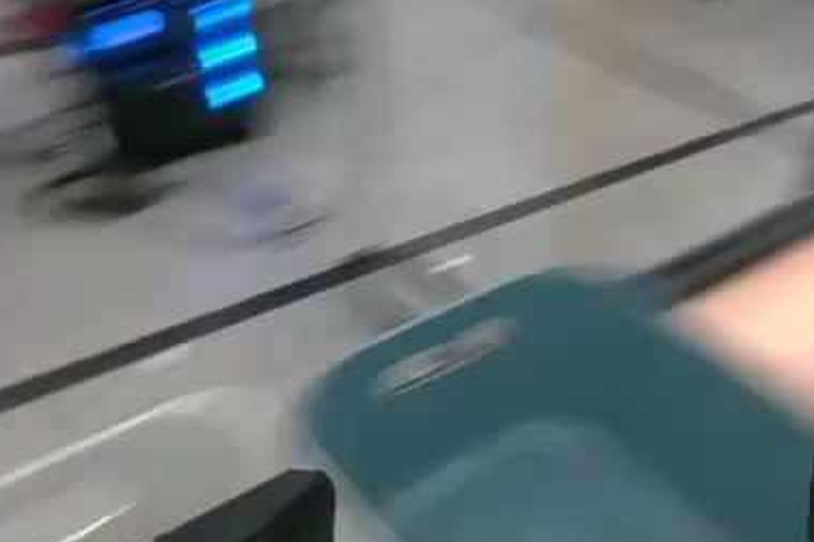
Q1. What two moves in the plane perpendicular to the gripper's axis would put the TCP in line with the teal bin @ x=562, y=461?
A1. You'd move 0.014 metres to the right and 0.089 metres down.

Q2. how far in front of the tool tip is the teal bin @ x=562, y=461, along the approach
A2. Something like 0.172 metres.

